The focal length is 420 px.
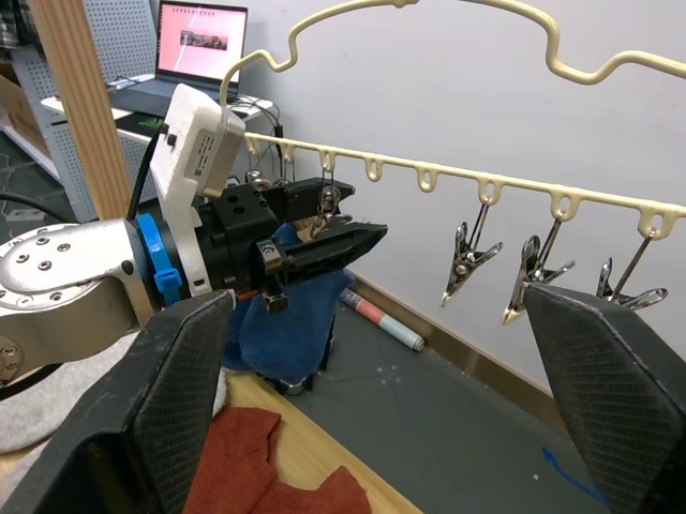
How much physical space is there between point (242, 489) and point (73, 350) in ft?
0.701

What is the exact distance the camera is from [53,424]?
359mm

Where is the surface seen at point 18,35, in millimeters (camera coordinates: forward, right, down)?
(1244, -979, -661)

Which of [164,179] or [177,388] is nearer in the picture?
[177,388]

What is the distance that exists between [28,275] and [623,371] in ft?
0.724

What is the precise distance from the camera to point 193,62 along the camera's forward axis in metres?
1.271

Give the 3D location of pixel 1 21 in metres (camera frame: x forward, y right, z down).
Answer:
(1.205, -0.996, -0.680)

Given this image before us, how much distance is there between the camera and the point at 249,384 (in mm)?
419

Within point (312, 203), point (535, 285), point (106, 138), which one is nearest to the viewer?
point (535, 285)

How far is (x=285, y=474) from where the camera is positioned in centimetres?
35.3

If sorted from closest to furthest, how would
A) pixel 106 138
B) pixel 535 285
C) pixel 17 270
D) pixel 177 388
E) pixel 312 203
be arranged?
1. pixel 177 388
2. pixel 535 285
3. pixel 17 270
4. pixel 312 203
5. pixel 106 138

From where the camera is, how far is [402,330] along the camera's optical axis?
50.89 inches

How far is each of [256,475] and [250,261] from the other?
222 millimetres

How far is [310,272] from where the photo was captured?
0.241 m

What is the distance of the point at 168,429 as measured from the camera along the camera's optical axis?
6.8 centimetres

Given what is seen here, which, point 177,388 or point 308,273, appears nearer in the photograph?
point 177,388

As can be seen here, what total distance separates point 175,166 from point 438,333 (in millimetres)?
1158

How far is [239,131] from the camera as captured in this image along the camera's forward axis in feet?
0.649

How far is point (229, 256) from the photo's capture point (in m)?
0.218

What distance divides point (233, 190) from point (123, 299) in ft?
0.262

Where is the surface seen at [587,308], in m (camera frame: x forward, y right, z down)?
(0.080, 0.047, 0.010)

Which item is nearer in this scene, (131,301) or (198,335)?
(198,335)
